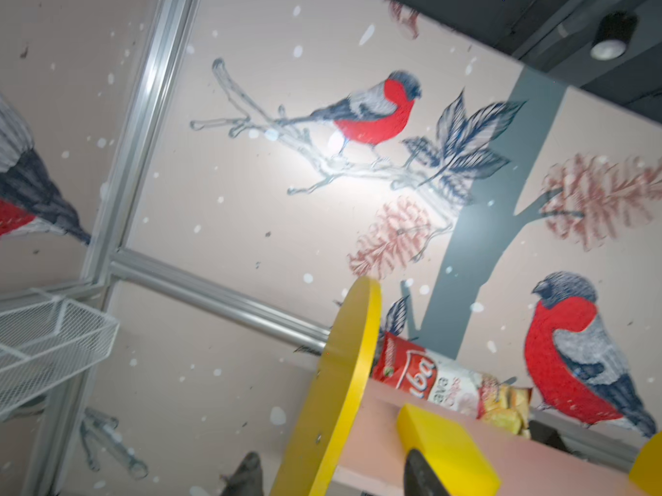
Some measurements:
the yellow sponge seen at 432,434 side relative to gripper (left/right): right
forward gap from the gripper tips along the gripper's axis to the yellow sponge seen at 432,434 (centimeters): 15
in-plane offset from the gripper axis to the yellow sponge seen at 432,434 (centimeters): 10 to the right, 18 down
